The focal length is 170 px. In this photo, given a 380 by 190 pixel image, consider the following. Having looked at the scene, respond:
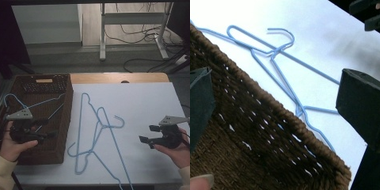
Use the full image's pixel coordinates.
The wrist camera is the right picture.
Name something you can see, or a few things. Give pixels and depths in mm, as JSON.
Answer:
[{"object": "basket", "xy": [256, 115], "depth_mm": 161}]

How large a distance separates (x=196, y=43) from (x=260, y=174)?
167 millimetres

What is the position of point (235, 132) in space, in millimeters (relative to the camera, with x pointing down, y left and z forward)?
(48, 63, 217)

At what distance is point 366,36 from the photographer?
0.530 metres

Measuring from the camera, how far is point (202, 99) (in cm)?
8.7

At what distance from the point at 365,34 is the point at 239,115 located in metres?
0.494

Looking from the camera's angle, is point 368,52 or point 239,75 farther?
point 368,52

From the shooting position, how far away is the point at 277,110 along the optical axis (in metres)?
0.136

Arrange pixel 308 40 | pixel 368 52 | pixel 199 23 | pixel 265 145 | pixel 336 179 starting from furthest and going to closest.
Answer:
pixel 368 52, pixel 308 40, pixel 199 23, pixel 265 145, pixel 336 179

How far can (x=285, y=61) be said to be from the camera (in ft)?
1.144

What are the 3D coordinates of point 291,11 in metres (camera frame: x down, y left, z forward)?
(-0.222, -0.015, 0.464)

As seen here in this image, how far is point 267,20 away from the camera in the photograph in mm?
403

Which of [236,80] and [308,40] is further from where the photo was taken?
[308,40]

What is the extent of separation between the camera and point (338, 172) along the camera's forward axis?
0.126 m

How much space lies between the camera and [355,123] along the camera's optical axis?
9.7cm

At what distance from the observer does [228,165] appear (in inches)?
7.98

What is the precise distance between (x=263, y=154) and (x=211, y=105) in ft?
0.396

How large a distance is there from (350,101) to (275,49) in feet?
0.920
